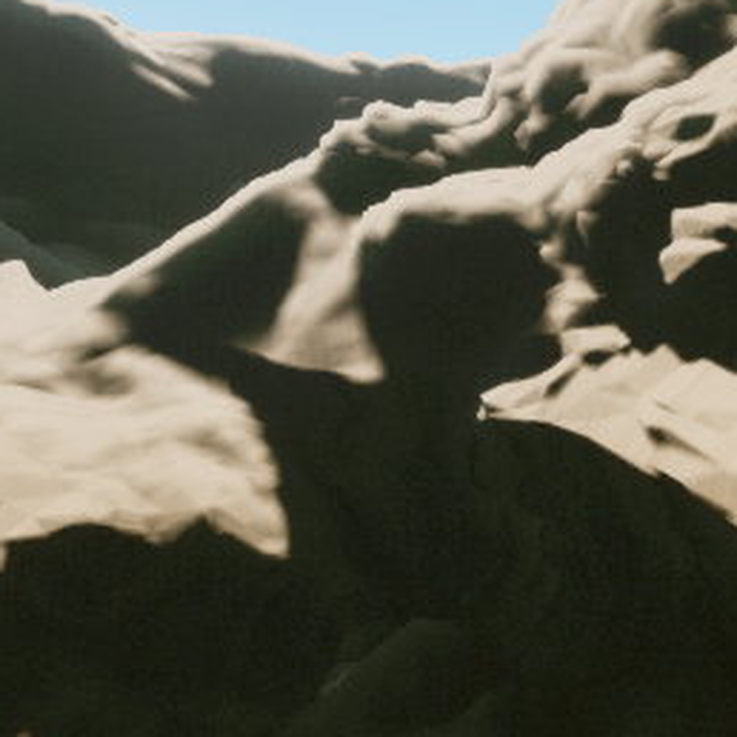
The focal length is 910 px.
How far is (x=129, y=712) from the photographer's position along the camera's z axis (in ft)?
61.1

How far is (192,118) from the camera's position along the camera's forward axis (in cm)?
5076

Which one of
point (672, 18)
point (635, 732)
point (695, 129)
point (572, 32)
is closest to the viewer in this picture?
point (635, 732)

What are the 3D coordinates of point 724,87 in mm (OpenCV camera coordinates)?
(7870, -6224, 19177)

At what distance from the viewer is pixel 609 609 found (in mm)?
18802

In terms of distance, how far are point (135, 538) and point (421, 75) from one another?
4892cm

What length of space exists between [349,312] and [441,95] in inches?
1595

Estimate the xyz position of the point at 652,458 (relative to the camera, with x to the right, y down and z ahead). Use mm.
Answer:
(4966, 1530, 15368)

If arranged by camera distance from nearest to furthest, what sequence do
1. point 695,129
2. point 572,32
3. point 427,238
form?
point 695,129
point 427,238
point 572,32

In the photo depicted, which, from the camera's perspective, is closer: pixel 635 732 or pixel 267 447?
pixel 635 732

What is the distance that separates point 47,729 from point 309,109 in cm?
4459

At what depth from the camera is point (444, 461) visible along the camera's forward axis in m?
22.4

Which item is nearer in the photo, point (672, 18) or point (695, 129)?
point (695, 129)

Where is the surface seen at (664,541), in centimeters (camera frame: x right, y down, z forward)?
(561, 322, 1672)

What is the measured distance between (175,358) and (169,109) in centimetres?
2722

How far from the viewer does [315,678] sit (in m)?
21.8

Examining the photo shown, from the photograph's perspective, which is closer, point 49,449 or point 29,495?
point 29,495

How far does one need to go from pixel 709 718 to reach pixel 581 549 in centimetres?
431

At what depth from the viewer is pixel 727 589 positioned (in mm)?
15336

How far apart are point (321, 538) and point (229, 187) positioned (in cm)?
2945

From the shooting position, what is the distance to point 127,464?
74.5 feet

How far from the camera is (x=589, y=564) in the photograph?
62.6 feet

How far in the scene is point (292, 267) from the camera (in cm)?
2857
